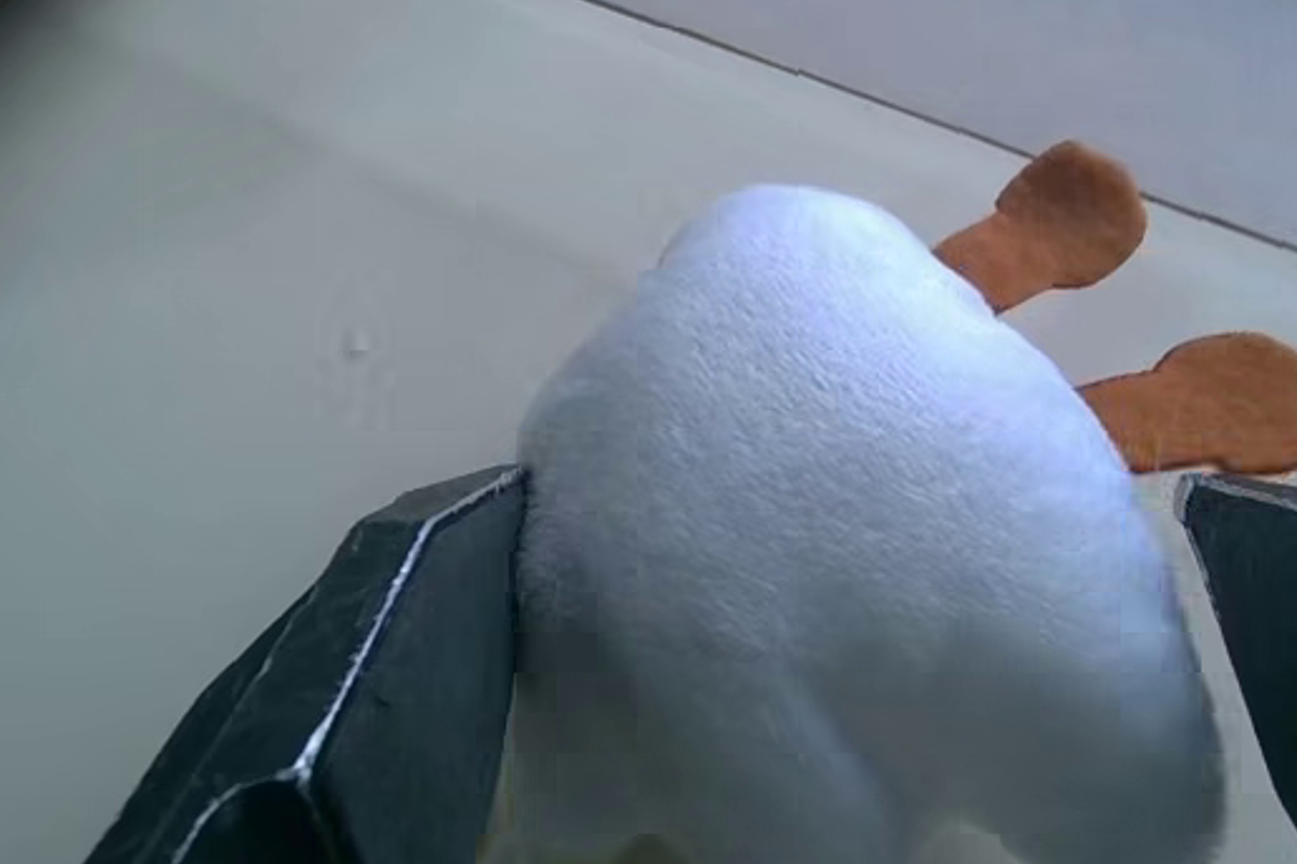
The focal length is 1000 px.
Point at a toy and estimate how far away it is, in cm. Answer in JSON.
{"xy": [852, 545], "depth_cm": 8.1}
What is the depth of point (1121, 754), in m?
0.08
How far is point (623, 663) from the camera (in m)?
0.09
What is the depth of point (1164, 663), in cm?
8.1
